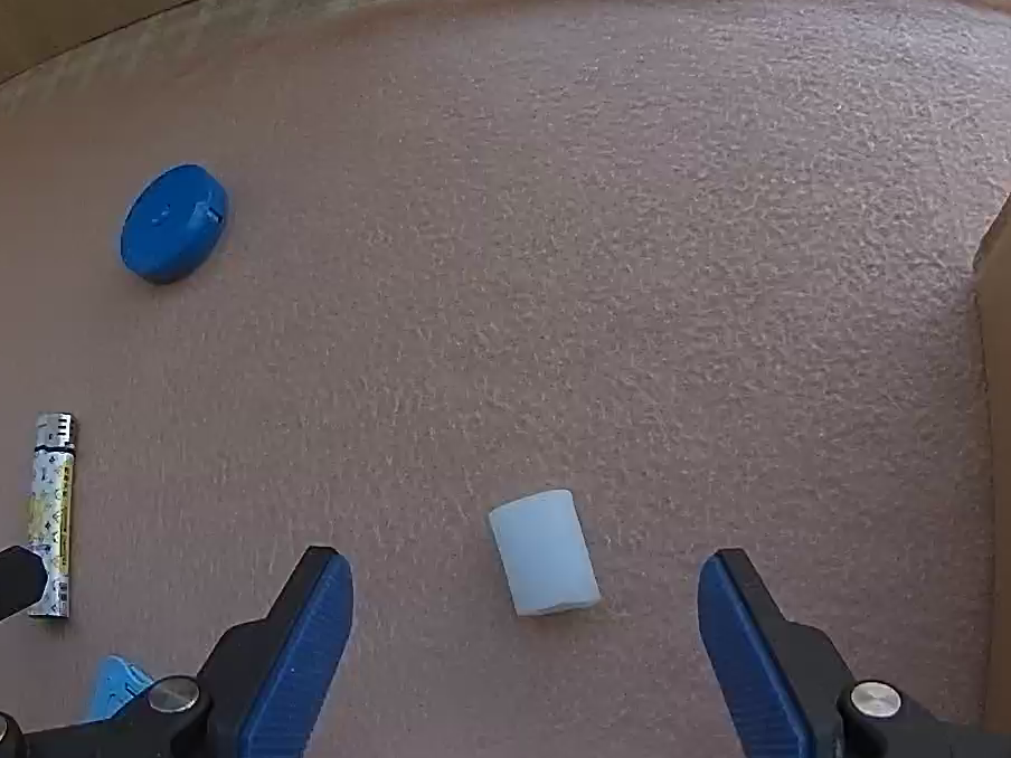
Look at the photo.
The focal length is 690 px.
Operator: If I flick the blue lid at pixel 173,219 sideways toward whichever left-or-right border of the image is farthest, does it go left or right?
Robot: right
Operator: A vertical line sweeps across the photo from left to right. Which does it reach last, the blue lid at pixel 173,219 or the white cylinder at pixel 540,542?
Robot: the white cylinder
